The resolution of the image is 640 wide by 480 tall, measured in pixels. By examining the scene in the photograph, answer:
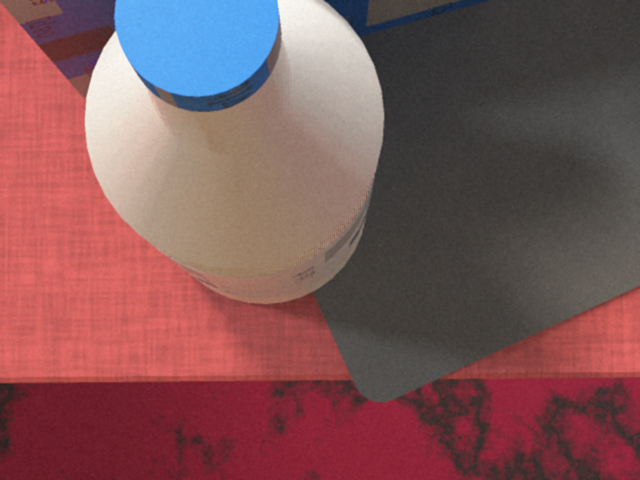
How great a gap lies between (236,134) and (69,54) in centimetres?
17.8

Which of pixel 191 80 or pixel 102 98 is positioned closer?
pixel 191 80

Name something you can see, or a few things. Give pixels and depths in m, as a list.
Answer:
- bottle (238, 138): 0.342 m

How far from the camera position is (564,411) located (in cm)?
142.0

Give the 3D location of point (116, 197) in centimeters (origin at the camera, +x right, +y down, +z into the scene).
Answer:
(-5.1, -1.1, 39.9)

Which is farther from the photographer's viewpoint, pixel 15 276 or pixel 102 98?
pixel 15 276

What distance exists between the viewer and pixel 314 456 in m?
1.42

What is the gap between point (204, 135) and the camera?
335 millimetres

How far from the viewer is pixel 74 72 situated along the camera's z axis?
526 mm

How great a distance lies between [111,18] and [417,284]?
172mm

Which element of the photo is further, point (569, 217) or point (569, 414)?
point (569, 414)

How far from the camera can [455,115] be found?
0.59m

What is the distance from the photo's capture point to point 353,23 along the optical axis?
1.871 feet

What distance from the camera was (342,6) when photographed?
53.9 centimetres

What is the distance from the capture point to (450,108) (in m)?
0.59

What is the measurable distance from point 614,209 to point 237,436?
870 millimetres

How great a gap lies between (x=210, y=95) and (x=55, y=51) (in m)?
0.21

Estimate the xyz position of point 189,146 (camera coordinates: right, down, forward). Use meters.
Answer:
(-0.029, -0.021, 0.354)
